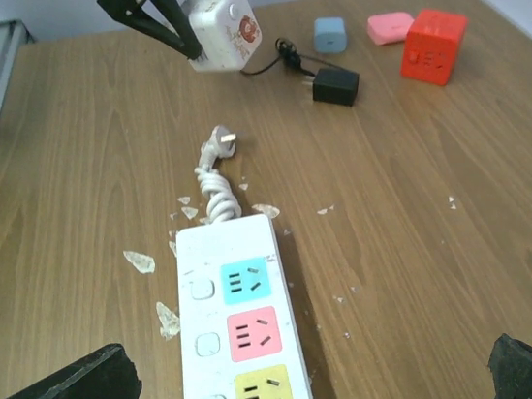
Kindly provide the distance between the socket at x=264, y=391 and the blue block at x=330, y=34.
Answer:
~0.451 m.
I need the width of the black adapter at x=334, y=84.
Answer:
~0.051 m.
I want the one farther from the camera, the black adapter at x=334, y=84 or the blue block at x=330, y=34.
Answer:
The blue block.
